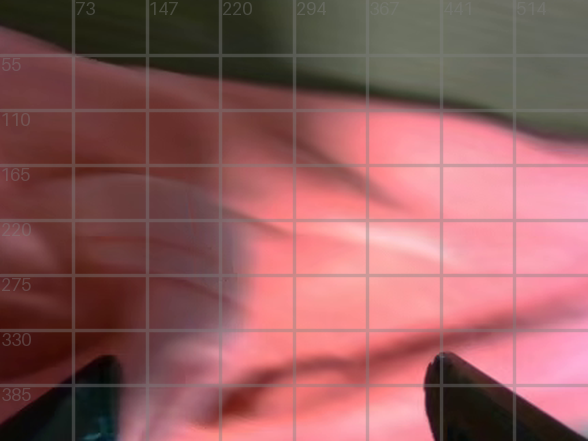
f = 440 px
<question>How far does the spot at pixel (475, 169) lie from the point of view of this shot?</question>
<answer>The spot at pixel (475, 169) is at a depth of 7.7 inches.</answer>
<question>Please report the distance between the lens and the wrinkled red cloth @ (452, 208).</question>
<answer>The distance between the lens and the wrinkled red cloth @ (452, 208) is 7.7 inches.</answer>
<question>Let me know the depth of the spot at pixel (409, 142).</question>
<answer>In camera coordinates, the spot at pixel (409, 142) has a depth of 7.0 inches.</answer>
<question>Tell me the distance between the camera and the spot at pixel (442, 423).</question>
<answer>From the viewpoint of this photo, the spot at pixel (442, 423) is 3.7 inches away.</answer>
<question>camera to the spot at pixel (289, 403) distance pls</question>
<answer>The scene depth at the spot at pixel (289, 403) is 7.4 inches.</answer>
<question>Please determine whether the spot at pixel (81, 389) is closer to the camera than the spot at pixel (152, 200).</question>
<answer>yes</answer>
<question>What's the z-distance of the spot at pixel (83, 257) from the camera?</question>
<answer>The z-distance from the camera to the spot at pixel (83, 257) is 5.4 inches.</answer>
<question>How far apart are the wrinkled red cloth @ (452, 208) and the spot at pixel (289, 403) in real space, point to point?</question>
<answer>Straight-line distance, the wrinkled red cloth @ (452, 208) to the spot at pixel (289, 403): 4.3 inches.</answer>
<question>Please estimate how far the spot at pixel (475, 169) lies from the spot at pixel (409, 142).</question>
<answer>The distance of the spot at pixel (475, 169) from the spot at pixel (409, 142) is about 1.5 inches.</answer>
